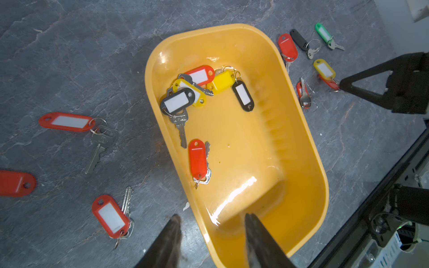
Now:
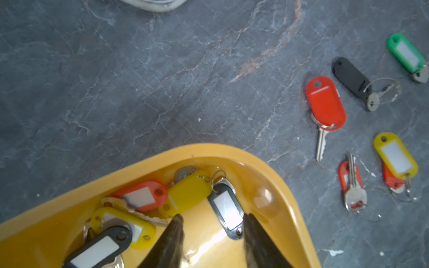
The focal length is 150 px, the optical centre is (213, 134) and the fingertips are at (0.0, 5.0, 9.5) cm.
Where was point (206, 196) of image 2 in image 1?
[231, 86]
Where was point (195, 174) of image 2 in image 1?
[226, 71]
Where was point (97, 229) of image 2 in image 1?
[175, 90]
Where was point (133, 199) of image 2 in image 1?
[195, 78]
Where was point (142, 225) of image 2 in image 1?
[199, 92]
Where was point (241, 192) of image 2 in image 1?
[249, 85]
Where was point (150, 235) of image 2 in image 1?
[203, 100]
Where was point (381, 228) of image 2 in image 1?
[319, 120]
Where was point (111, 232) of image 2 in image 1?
[185, 90]
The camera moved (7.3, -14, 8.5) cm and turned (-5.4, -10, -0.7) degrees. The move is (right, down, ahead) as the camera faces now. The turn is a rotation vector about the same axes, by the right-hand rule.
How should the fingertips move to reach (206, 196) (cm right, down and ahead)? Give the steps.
Same point in image 1: (231, 86)
Lens distortion: small
With the camera's turn undone = (231, 86) rotated by (5.4, 10, 0.7) degrees = (260, 68)
Parallax in y = 68 - 196 = -128 px
Pixels from centre = 68 - 134 = -66 px
Depth = (focal length * move down - pixels from centre * move ahead) / parallax = (150 * (-14) - (-66) * 8.5) / (-128) = (-2100 - (-561)) / (-128) = -1539 / (-128) = 12.0 cm
Right of the camera ≈ -0.5 cm
Down from the camera ≈ 4.6 cm
Offset = (right, down, depth) - fingertips = (-0.5, 4.6, 12.0) - (0.0, 5.0, 9.5) = (-0.5, -0.4, 2.5) cm
Would closing now pinch that exact spot? no
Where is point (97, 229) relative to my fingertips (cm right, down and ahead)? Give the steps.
Same point in image 1: (175, 90)
Lens distortion: small
With the camera's turn undone = (175, 90) rotated by (5.4, 10, 0.7) degrees = (202, 75)
Parallax in y = 75 - 229 = -154 px
Pixels from centre = 75 - 134 = -59 px
Depth = (focal length * move down - pixels from centre * move ahead) / parallax = (150 * (-14) - (-59) * 8.5) / (-154) = (-2100 - (-501.5)) / (-154) = -1598.5 / (-154) = 10.4 cm
Right of the camera ≈ -8.1 cm
Down from the camera ≈ 6.1 cm
Offset = (right, down, depth) - fingertips = (-8.1, 6.1, 10.4) - (0.0, 5.0, 9.5) = (-8.1, 1.1, 0.9) cm
Would closing now pinch that exact spot? no
